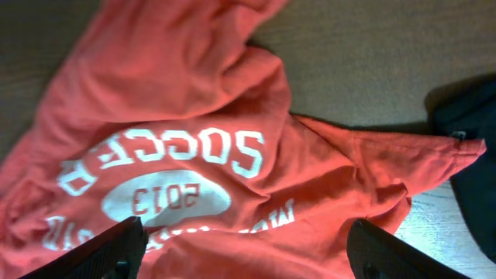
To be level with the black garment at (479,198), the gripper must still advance 13 cm.
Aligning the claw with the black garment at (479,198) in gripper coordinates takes 23 cm to the right and 8 cm down.
